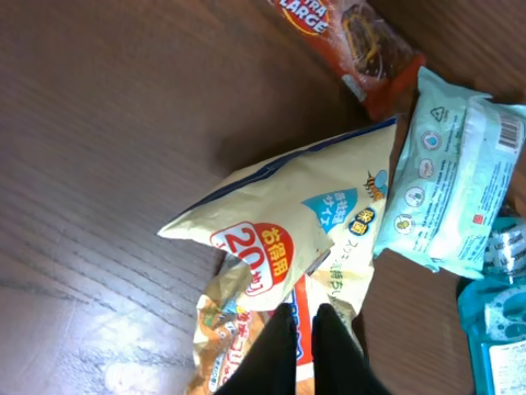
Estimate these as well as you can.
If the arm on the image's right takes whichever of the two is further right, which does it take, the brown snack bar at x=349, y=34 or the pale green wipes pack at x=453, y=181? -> the pale green wipes pack
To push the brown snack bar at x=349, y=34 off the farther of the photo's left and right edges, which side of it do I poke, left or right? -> right
